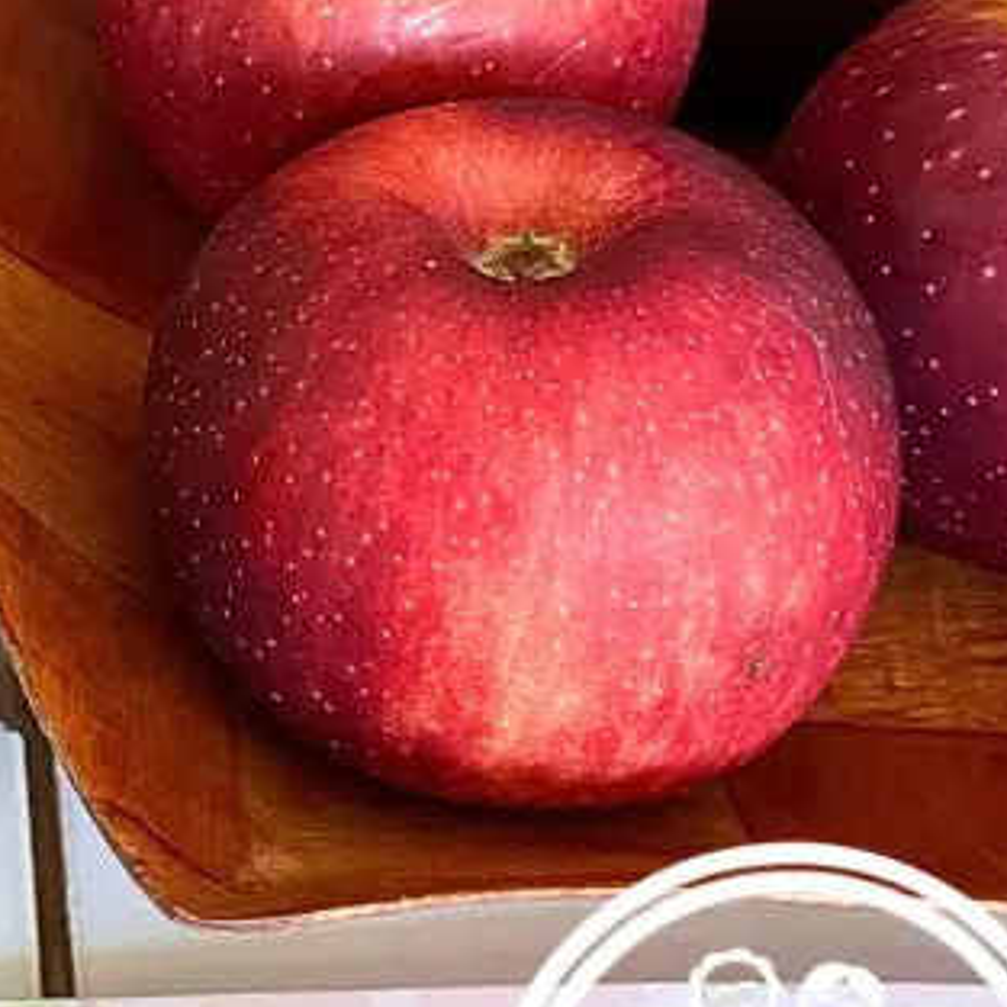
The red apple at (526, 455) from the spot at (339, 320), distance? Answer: 0.9 inches
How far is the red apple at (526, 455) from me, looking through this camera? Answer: 14.2 inches
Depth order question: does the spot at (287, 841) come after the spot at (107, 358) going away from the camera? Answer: no
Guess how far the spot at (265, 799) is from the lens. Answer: 14.7 inches
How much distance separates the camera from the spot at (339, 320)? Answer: 14.6 inches
